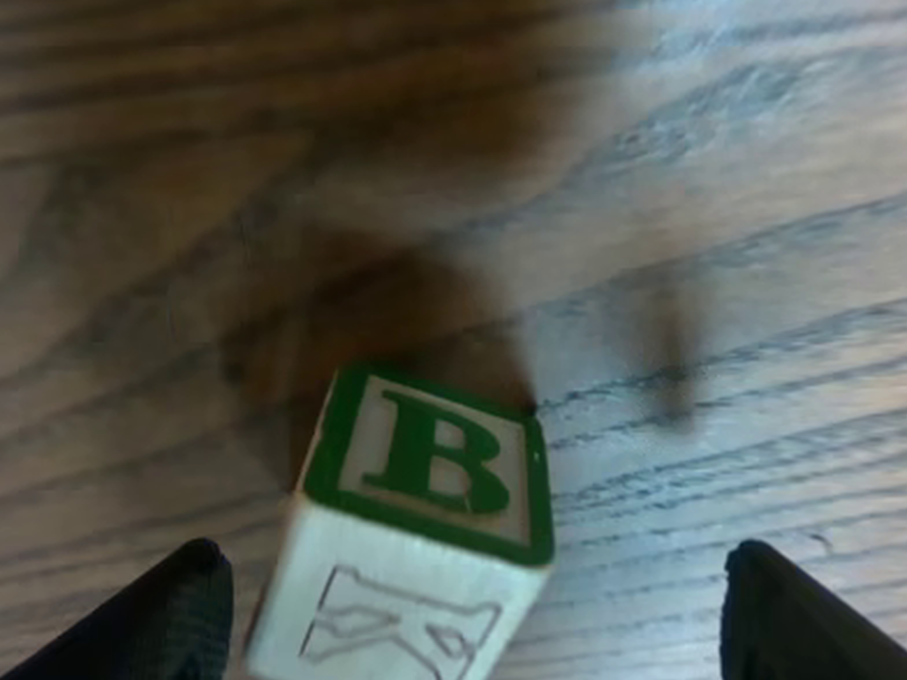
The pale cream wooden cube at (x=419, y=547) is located 0.7 inches from the end effector's fingertips.
